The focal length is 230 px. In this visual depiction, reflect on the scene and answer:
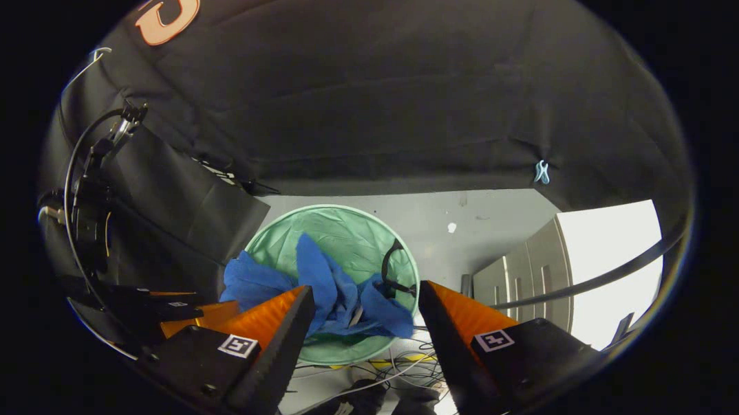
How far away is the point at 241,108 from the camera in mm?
577

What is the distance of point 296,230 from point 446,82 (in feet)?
2.118

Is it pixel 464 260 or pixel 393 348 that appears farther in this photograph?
pixel 464 260

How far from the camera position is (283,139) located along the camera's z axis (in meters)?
0.739

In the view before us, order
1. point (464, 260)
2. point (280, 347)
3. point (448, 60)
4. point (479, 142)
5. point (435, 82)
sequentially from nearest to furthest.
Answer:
point (280, 347), point (448, 60), point (435, 82), point (479, 142), point (464, 260)

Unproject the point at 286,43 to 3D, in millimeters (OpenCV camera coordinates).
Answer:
(-212, -483, 393)

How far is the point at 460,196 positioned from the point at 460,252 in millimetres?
335

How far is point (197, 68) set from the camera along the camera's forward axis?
36.6cm

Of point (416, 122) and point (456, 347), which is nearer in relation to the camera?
point (456, 347)

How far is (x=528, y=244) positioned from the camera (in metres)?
0.397

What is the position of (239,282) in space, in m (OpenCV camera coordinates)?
(-0.254, 0.173, 0.360)

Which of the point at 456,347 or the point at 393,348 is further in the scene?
the point at 393,348

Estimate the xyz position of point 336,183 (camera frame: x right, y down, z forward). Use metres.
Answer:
(-0.155, -0.125, 1.018)

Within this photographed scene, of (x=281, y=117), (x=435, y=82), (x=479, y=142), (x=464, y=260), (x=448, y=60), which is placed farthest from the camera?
(x=464, y=260)

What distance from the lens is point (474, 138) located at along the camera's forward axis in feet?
2.482

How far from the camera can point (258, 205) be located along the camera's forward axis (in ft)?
3.286

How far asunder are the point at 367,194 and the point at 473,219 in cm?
54.7

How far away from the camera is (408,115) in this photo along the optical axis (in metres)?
0.669

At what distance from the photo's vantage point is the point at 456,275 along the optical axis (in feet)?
2.825

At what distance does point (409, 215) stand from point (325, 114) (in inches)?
25.90

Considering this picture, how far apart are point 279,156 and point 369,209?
20.73 inches

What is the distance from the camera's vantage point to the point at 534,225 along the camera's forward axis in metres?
0.912

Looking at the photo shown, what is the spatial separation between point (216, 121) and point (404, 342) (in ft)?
3.630
